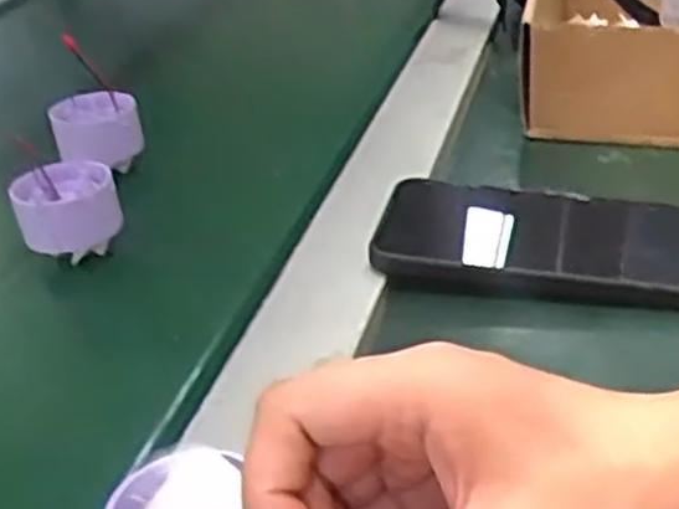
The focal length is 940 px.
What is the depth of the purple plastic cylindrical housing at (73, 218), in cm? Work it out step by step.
Endpoints: (18, 226), (117, 193)
True span ≈ 5.0 cm
Span in pixels = √((117 − 18)² + (226 − 193)²) = 104 px
Distance = focal length × true span / span in pixels = 940 × 5.0 / 104 = 45.2 cm
